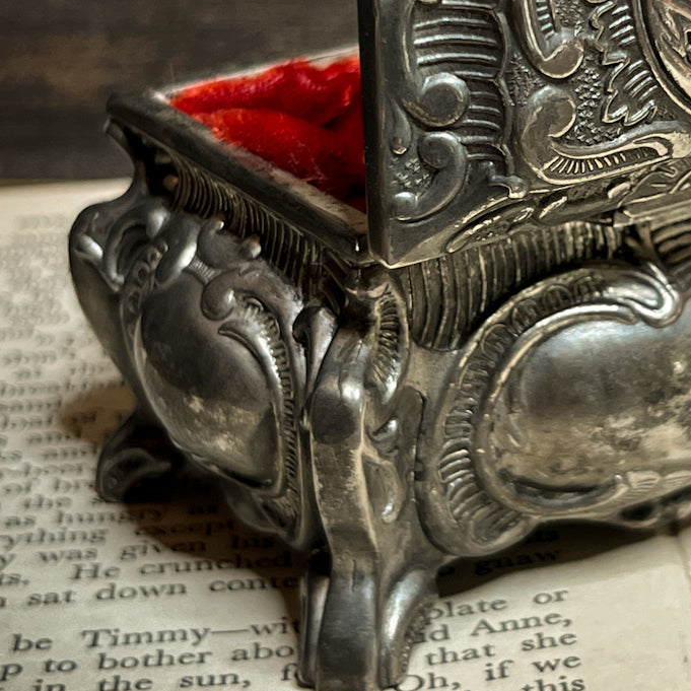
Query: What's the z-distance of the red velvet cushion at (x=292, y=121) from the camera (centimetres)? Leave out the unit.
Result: 29.2
